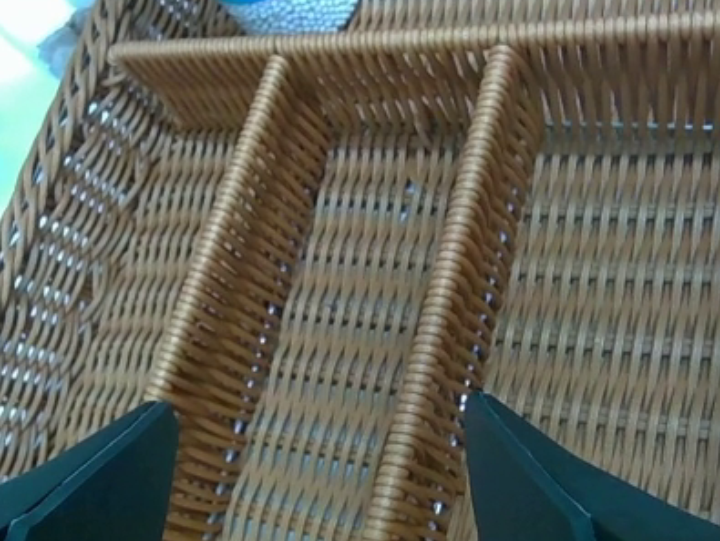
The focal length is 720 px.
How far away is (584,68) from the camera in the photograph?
0.749ft

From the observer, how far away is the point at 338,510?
0.239 meters

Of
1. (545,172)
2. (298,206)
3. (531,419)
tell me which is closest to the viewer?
(531,419)

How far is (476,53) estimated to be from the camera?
0.763ft

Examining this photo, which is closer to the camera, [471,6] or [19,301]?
[19,301]

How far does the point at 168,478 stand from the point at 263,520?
121 millimetres

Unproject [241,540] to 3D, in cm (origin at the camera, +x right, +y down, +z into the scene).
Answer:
(-4.2, 9.6, 24.8)

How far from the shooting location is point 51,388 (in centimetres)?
29.6

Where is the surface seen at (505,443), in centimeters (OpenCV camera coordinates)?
(2.3, 2.7, 11.3)

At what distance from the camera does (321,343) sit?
26.8cm

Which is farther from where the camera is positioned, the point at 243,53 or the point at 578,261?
the point at 243,53

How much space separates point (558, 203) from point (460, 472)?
0.099 metres

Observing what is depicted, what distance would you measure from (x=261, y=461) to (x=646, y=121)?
177mm

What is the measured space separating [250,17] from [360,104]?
0.227ft

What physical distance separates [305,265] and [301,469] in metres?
0.080

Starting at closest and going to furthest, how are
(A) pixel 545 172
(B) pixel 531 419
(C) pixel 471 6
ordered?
(B) pixel 531 419
(A) pixel 545 172
(C) pixel 471 6

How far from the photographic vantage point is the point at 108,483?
0.342ft

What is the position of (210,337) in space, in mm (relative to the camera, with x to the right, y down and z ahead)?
(-51, 23, 241)

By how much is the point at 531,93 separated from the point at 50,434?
0.233 meters

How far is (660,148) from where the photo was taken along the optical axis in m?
0.246

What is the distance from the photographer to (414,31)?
237 millimetres

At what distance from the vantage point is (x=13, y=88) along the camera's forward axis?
43.1 centimetres

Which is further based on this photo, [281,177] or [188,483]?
[281,177]
